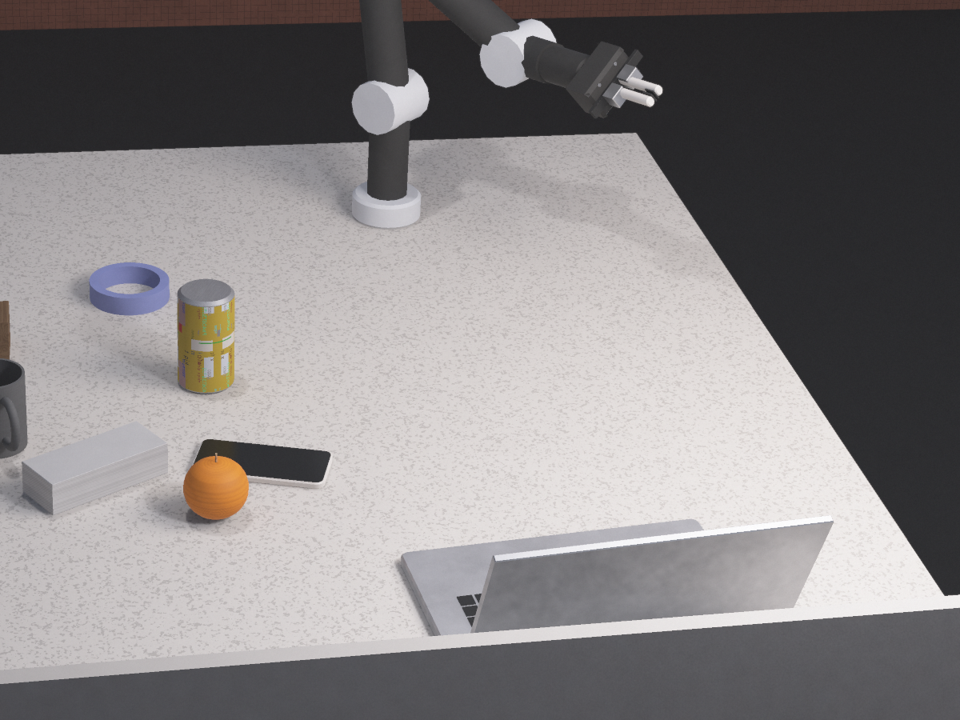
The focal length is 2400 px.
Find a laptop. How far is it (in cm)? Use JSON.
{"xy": [615, 574], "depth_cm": 223.6}
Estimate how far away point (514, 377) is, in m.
2.880
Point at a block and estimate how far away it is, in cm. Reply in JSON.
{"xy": [94, 467], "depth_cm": 257.3}
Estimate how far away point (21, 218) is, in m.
3.186
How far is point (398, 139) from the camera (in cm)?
317.8
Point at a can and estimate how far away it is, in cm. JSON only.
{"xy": [206, 336], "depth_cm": 276.1}
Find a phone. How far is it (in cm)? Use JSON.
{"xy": [273, 462], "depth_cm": 266.1}
